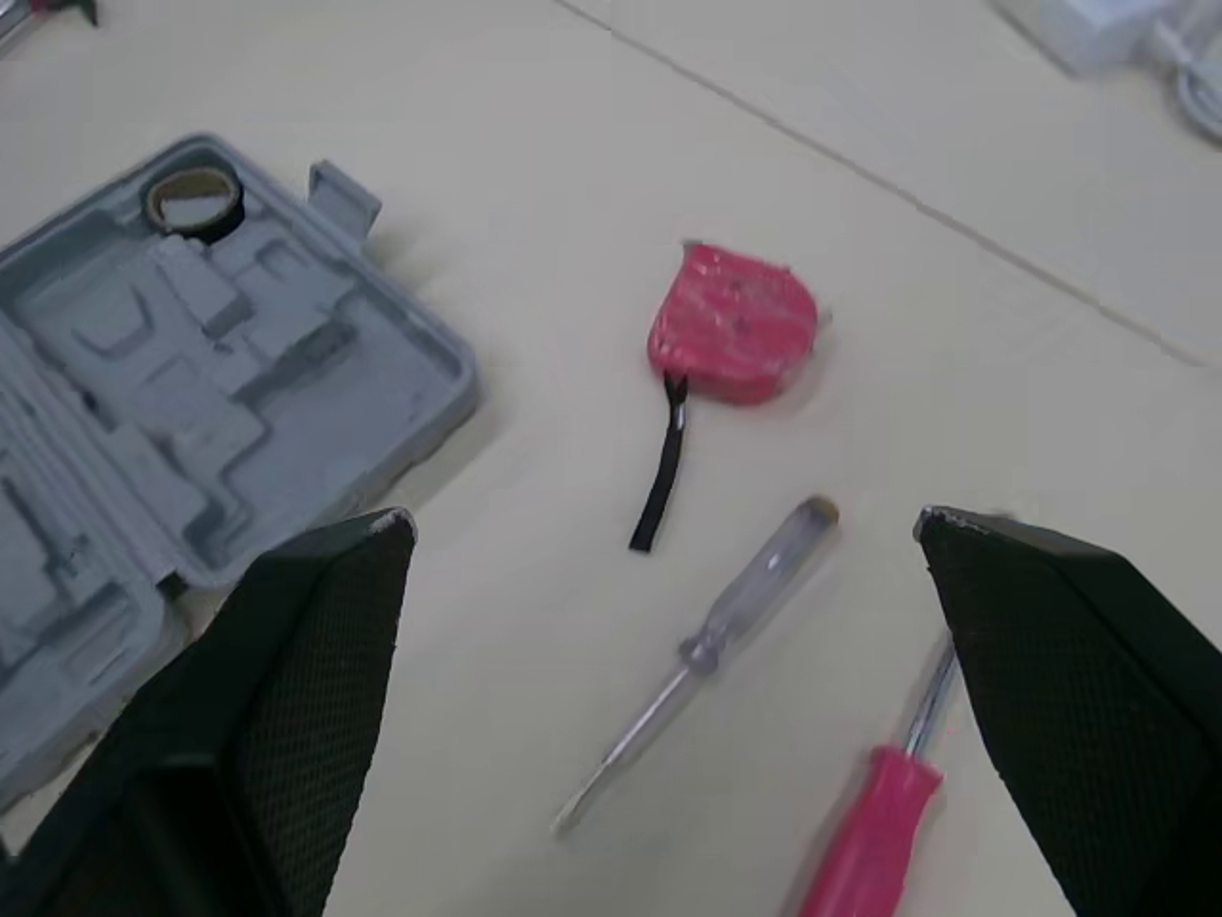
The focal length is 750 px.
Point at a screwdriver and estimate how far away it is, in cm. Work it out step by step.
Position in the image: (745, 606)
Endpoints: (552, 829), (832, 503)
Apparent size = √((832 − 552)² + (829 − 503)²) = 430 px
Real size ≈ 13.3 cm
Distance from the camera = focal length × real size ÷ apparent size = 750 × 13.3 ÷ 430 = 23.2 cm
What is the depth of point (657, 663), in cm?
23.1
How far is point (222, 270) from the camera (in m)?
0.304
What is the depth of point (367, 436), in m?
0.265
